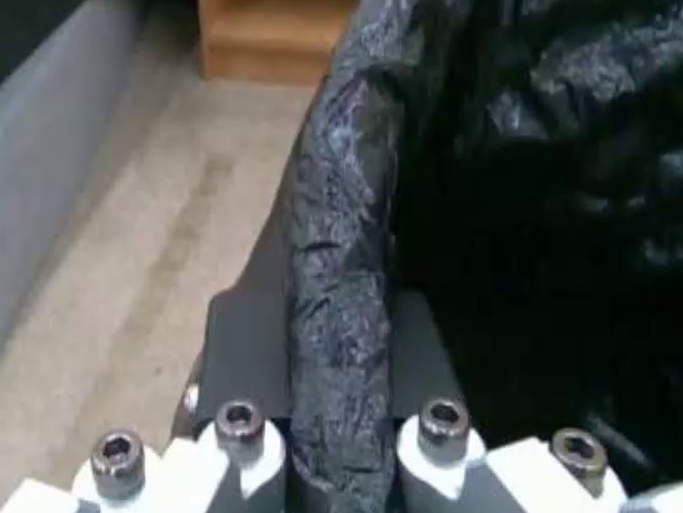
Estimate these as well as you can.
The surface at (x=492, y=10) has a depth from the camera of 160 millimeters.
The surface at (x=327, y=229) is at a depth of 117 millimeters.
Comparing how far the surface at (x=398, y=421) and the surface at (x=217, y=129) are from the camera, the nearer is the surface at (x=398, y=421).
